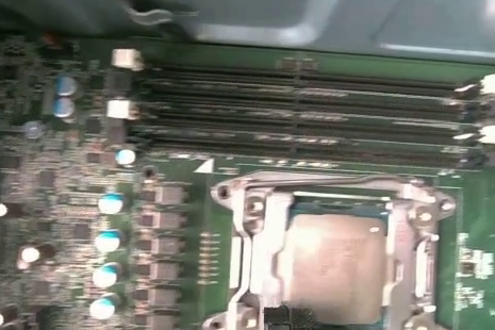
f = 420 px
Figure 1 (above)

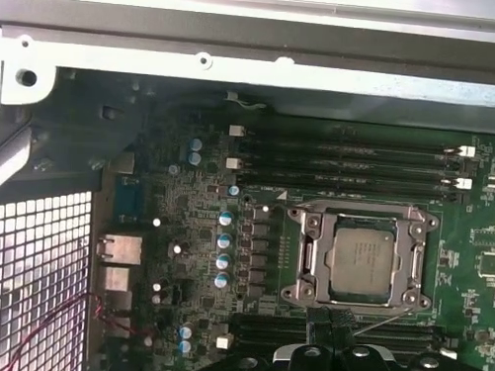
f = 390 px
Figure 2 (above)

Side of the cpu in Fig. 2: right.
